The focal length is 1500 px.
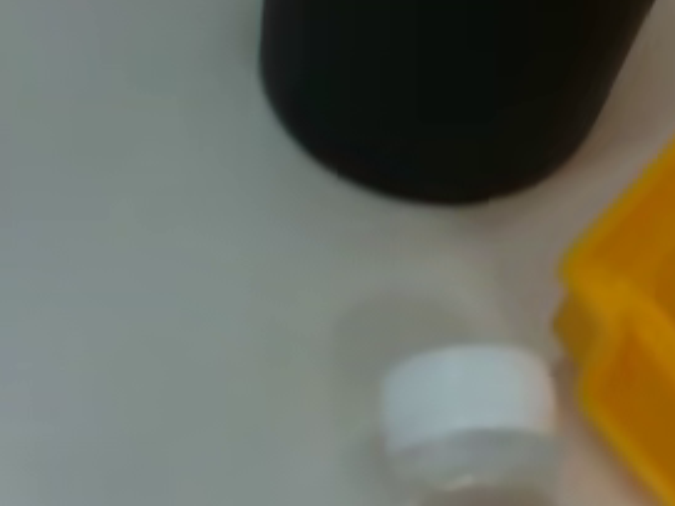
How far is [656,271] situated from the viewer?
0.262 metres

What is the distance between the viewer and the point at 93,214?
1.071 feet

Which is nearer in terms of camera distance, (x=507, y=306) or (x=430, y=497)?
(x=430, y=497)

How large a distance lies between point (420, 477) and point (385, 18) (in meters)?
0.084

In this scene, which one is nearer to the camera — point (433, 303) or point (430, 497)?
point (430, 497)

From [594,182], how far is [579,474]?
6.8 centimetres

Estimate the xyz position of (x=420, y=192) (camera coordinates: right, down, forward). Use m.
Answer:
(0.018, -0.013, 0.330)

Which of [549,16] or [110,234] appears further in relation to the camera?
[110,234]

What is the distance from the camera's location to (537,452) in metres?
0.281

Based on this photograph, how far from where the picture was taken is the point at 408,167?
0.322m

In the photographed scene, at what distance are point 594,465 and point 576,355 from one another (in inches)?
1.46

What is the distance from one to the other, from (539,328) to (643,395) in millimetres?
56

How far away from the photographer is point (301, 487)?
30.4cm

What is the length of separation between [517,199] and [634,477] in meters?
0.066

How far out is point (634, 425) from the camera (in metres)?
0.278

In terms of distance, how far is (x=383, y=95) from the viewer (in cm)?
30.1

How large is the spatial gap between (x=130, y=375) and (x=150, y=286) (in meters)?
0.021

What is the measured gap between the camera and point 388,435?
0.926ft

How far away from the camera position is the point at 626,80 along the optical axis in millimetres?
353

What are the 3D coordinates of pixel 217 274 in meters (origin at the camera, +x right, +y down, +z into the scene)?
(-0.026, 0.004, 0.323)

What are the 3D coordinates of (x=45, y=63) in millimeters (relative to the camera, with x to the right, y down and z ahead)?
(-66, -43, 342)
